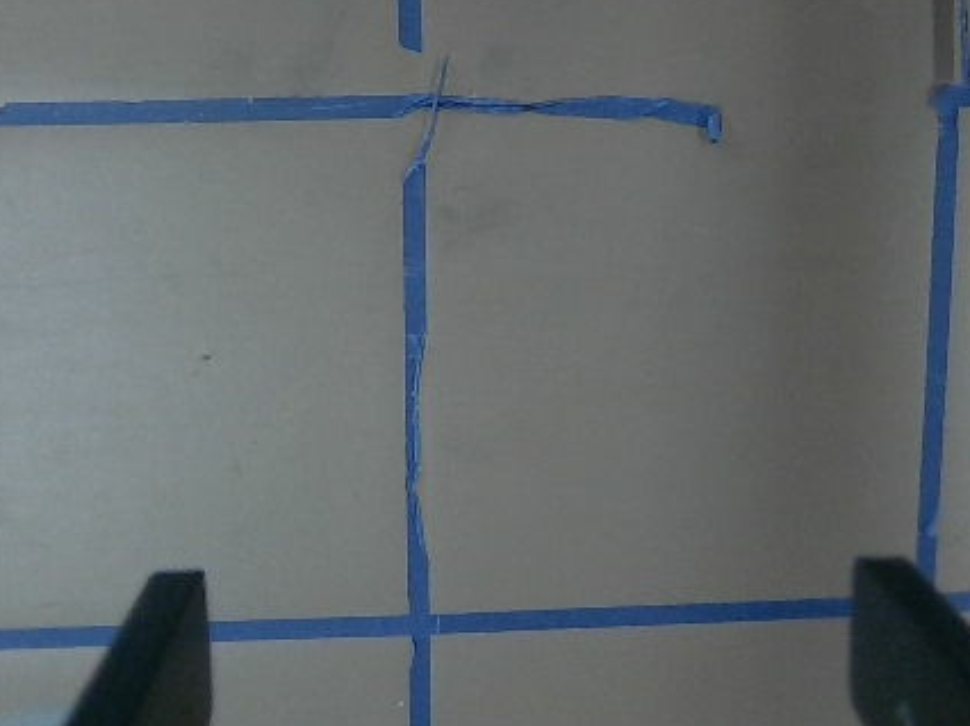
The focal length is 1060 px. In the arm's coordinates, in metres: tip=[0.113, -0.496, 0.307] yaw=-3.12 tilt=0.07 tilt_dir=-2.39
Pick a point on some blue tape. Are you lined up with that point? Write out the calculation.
Blue tape: pixel (948, 146)
Where the gripper would land: (443, 298)
Offset right in the image ≈ 0.224 m
Offset up in the image ≈ 0.062 m
Image right, in the arm's axes = (cos(yaw), sin(yaw)) = (cos(-3.12), sin(-3.12)) = (-1.000, -0.022)
Image up, in the arm's axes = (-sin(yaw), cos(yaw)) = (0.022, -1.000)
Move = offset right * image right + offset up * image up = 0.224 * (-1.000, -0.022) + 0.062 * (0.022, -1.000) = (-0.223, -0.067) m
Goal = tip + move = (0.113, -0.496) + (-0.223, -0.067) = (-0.110, -0.563) m
Length of the move = sqrt((-0.223)^2 + (-0.067)^2) = 0.233 m
Lined up (within 0.02 m)? 0.233 >= 0.02, so no
